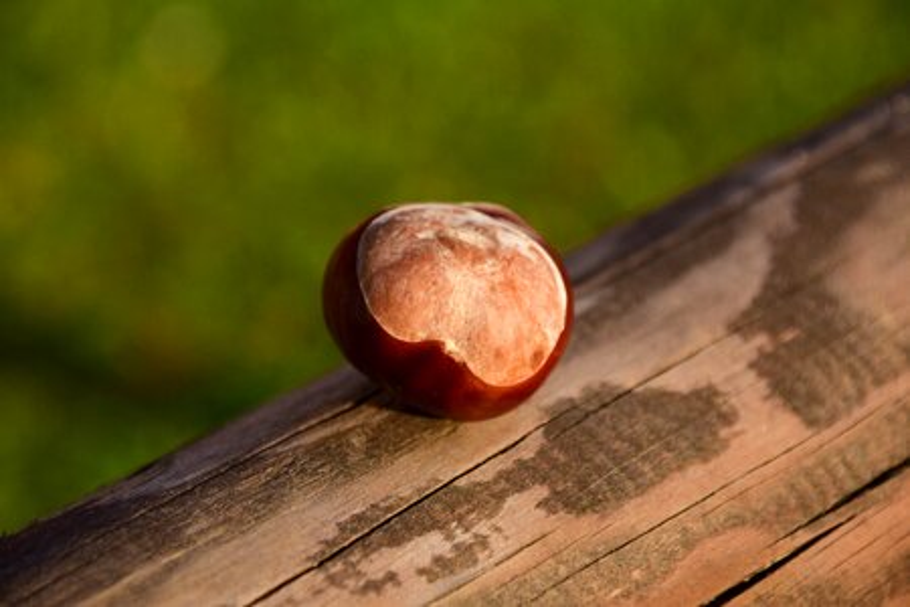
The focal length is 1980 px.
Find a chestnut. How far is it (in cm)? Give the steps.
Location: (449, 306)
Edge pixels: (326, 272), (567, 338)
Span in the image = sqrt((567 - 326)^2 + (338 - 272)^2) = 250 px
Physical span: about 3.2 cm
Depth = focal length * physical span / span in the image = 1980 * 3.2 / 250 = 25.3 cm
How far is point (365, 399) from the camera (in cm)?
26.3
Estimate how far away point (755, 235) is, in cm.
29.5
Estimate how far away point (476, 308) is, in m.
0.25
